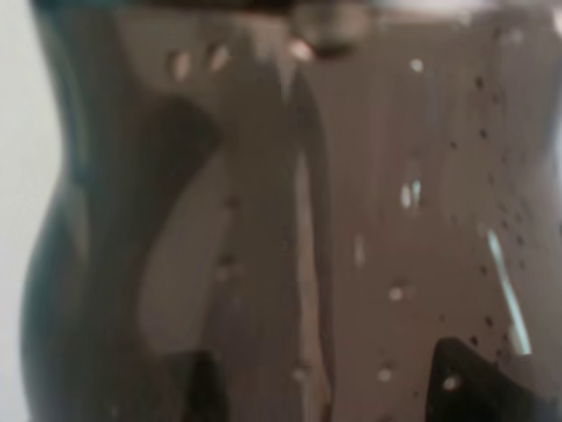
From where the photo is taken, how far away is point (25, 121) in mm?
215

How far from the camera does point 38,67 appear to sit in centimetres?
21.6

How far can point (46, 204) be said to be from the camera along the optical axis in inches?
8.83

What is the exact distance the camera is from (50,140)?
0.731 ft

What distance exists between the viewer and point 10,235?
8.54 inches

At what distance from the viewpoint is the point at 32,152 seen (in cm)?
21.8

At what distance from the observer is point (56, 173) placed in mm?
226

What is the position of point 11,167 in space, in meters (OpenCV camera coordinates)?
(-0.107, -0.018, 0.214)

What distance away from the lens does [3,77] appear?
0.208 m

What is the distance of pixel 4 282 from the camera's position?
0.217 meters
